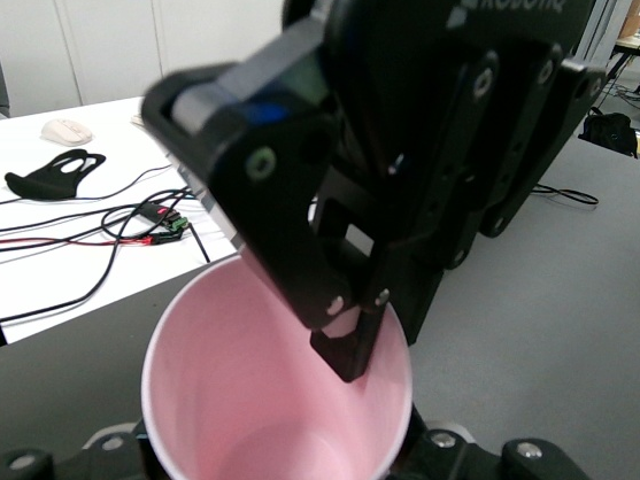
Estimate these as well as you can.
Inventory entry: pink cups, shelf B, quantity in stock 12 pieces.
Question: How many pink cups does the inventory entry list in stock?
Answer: 12 pieces

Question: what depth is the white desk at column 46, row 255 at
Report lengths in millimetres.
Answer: 593

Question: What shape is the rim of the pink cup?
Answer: The rim of the pink cup is round.

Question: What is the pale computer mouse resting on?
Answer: The mouse is resting on the white table.

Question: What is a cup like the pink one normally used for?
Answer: It is normally used for holding drinks.

